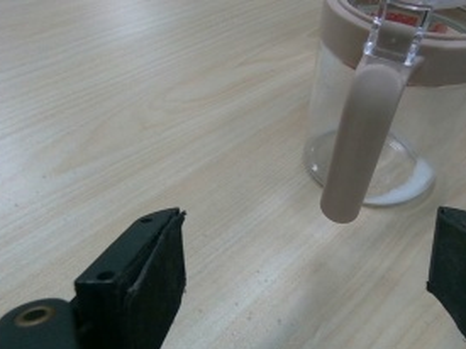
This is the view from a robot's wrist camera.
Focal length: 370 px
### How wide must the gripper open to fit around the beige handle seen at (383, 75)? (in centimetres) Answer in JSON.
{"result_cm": 1.7}

